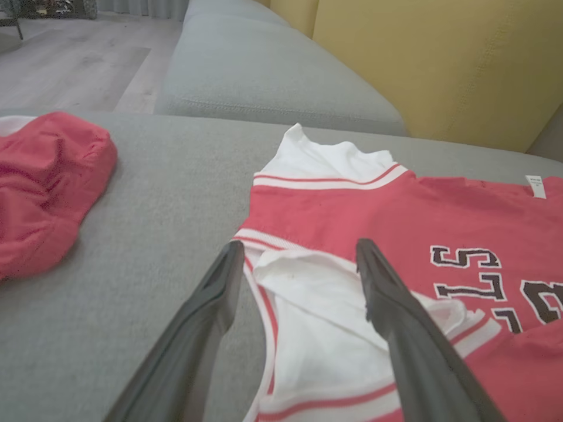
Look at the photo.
Is it the case that the spot at pixel x=238, y=145 lies farther from the camera than the spot at pixel x=146, y=343? (yes/no)
Yes.

In three-dimensional space, how far apart are the spot at pixel x=368, y=19 and the spot at pixel x=99, y=159?
Around 100.0 cm, point to point.

Between the spot at pixel x=443, y=270 and the spot at pixel x=229, y=283, what's the distance?
~19.1 cm

Which is closest to the camera between the spot at pixel x=99, y=159 and the spot at pixel x=368, y=19?
The spot at pixel x=99, y=159 is nearer.

Estimate the camera's range to the spot at pixel x=170, y=149.
Roughly 30.3 cm.

which one closer to camera, the spot at pixel x=443, y=270 or the spot at pixel x=229, y=283?
The spot at pixel x=229, y=283, I think.

Estimate how far the spot at pixel x=146, y=343 lies from the spot at pixel x=170, y=149 in the physical scene.
Somewhere around 20.6 cm.

